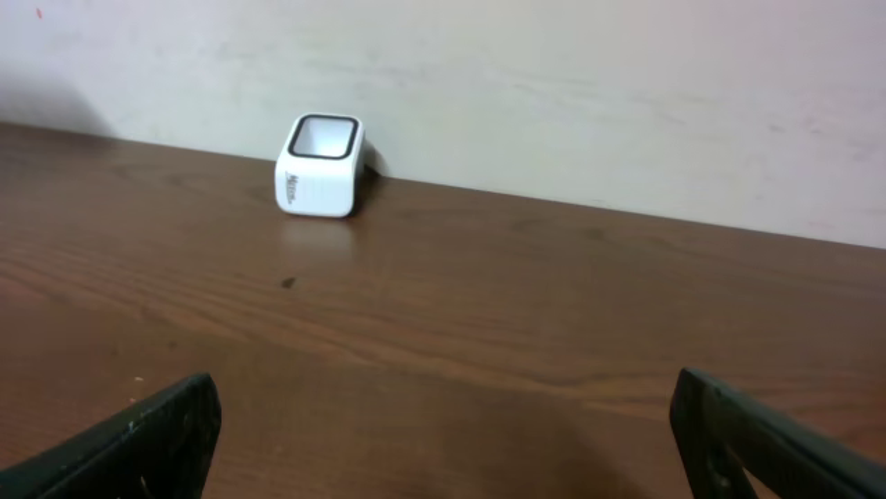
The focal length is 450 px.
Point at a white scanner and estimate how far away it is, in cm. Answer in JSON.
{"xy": [319, 171], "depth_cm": 48.3}
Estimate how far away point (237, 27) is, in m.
0.567
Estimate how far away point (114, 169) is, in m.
0.581
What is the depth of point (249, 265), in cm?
41.8
